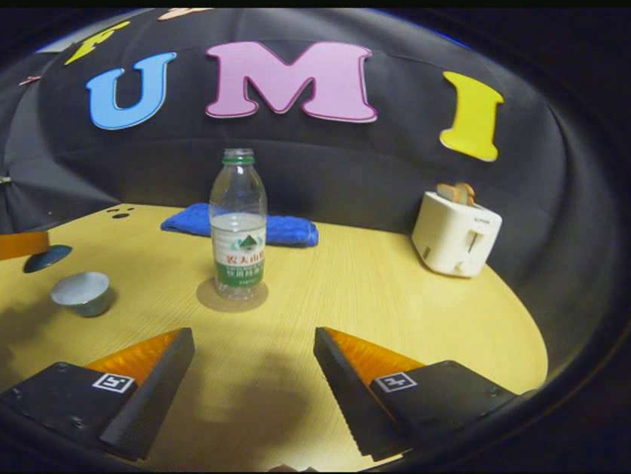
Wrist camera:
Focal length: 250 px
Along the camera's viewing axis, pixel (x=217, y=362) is 0.201 m out.
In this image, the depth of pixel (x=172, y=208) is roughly 0.628 m.
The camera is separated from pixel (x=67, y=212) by 0.548 m.
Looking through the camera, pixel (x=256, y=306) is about 0.302 m away.
